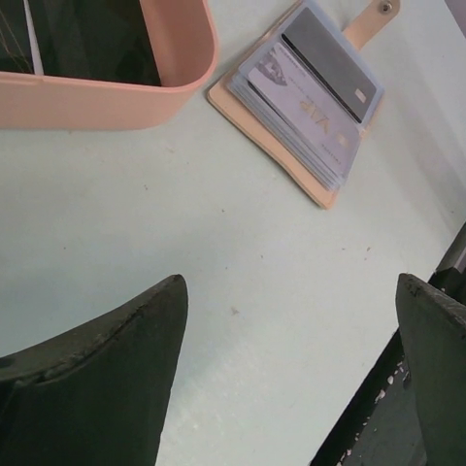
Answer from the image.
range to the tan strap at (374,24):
35 cm
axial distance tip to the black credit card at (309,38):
22 cm
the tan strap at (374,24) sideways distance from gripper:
Right: 7 cm
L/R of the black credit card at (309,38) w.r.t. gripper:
Right
